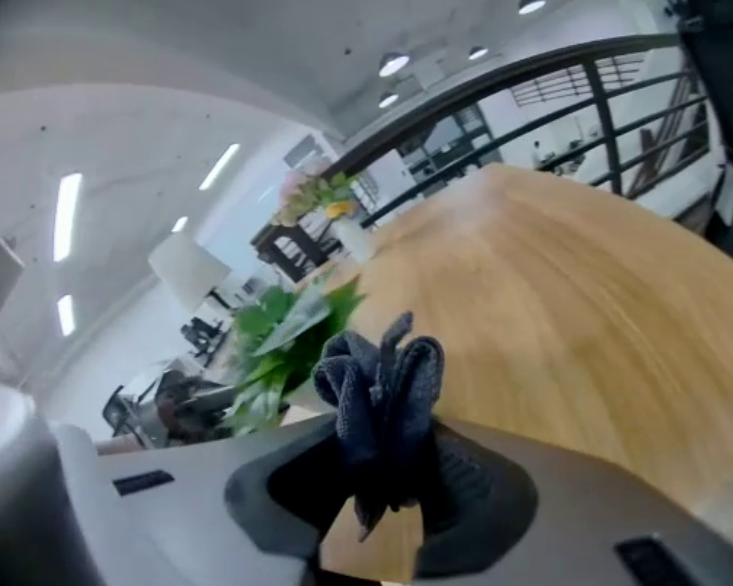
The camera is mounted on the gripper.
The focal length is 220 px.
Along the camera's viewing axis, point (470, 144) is 6000 mm out.
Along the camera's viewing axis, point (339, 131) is 4861 mm out.
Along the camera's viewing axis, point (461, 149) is 6081 mm out.
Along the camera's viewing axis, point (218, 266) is 497 mm out.
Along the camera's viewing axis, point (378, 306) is 364 mm out.
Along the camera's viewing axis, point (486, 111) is 5189 mm out.
